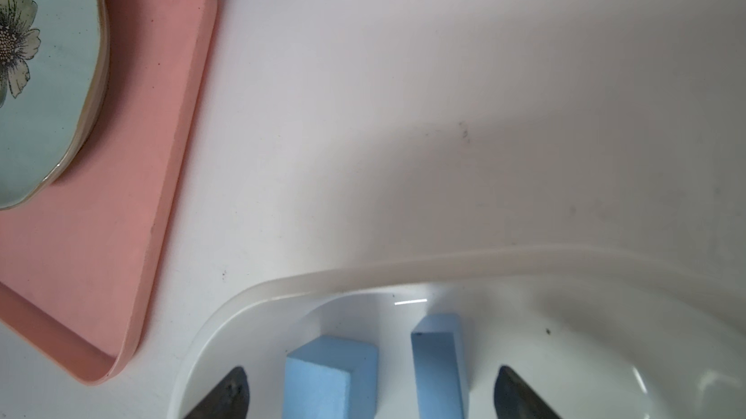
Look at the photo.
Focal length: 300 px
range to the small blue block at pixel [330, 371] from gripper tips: 27 mm
